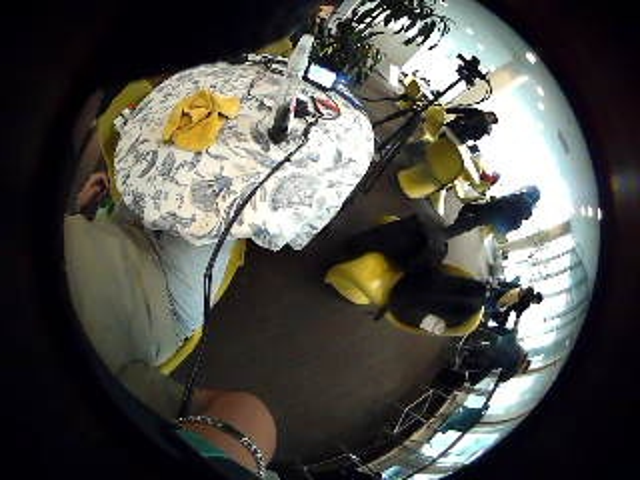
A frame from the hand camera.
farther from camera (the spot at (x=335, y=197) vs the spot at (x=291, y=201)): the spot at (x=335, y=197)
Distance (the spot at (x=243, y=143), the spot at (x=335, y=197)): 0.248 m
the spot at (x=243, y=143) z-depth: 0.281 m
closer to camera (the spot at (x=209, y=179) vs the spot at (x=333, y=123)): the spot at (x=209, y=179)
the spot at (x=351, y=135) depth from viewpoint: 0.430 m
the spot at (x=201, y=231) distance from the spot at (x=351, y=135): 0.480 m
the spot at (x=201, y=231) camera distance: 0.213 m
